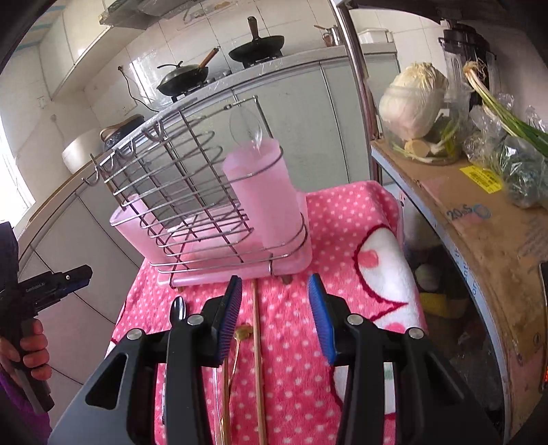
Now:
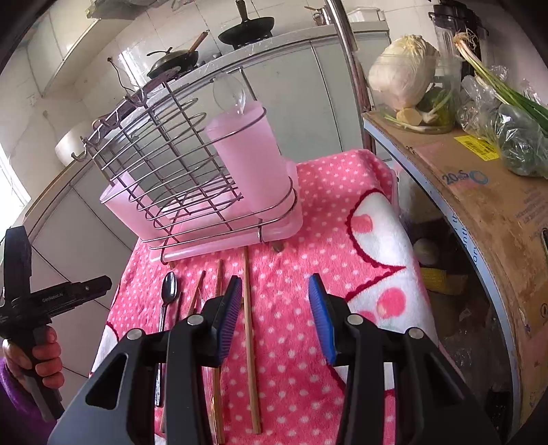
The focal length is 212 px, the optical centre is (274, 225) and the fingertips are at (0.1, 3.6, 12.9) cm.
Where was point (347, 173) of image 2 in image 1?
[355, 206]
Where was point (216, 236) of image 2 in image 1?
[227, 266]
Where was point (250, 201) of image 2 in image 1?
[262, 236]
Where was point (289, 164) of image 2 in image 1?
[299, 195]
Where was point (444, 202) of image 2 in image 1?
[447, 237]
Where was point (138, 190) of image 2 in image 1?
[149, 215]
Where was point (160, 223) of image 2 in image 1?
[171, 250]
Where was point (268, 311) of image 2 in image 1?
[277, 341]
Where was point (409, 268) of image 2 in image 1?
[411, 304]
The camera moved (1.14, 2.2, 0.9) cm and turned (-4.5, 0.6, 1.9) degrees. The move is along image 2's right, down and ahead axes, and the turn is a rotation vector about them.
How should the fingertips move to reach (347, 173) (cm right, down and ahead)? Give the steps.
Same point in image 1: (355, 206)
Lens distortion: too large to triangulate
Estimated depth ~ 30.8 cm
Right of the camera ~ 11.2 cm
Down from the camera ~ -8.2 cm
Offset = (right, down, depth) - fingertips = (11.2, -8.2, 30.8) - (0.1, 3.6, 12.9) = (11.1, -11.8, 17.9) cm
Would closing now pinch that exact spot? no
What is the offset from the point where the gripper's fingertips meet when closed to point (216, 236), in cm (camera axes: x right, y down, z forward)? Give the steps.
Same point in image 1: (227, 266)
Lens distortion: too large to triangulate
Estimated depth ~ 27.1 cm
Right of the camera ~ -7.6 cm
Down from the camera ~ 1.4 cm
Offset = (right, down, depth) - fingertips = (-7.6, 1.4, 27.1) - (0.1, 3.6, 12.9) = (-7.7, -2.2, 14.2) cm
Would closing now pinch that exact spot? no
